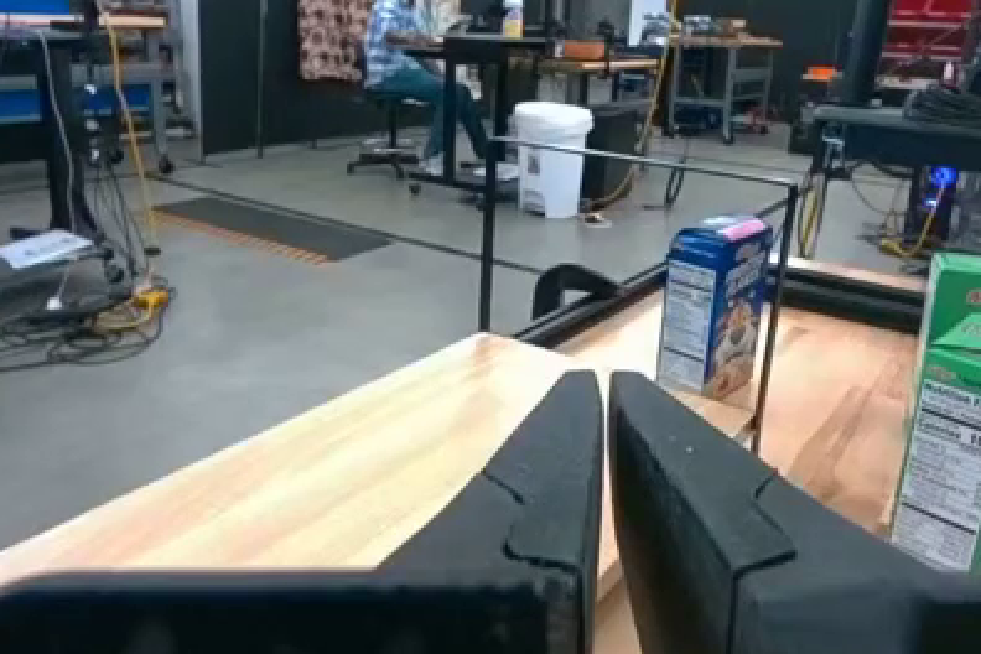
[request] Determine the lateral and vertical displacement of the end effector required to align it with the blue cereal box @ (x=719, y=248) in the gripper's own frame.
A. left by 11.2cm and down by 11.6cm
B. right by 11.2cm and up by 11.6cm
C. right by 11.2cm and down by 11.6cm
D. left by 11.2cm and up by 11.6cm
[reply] C. right by 11.2cm and down by 11.6cm
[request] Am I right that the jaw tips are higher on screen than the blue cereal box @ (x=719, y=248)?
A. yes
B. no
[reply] B. no
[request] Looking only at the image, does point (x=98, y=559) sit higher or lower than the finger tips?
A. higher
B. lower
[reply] B. lower
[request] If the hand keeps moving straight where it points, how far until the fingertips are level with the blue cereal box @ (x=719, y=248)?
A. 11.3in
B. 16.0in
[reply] B. 16.0in
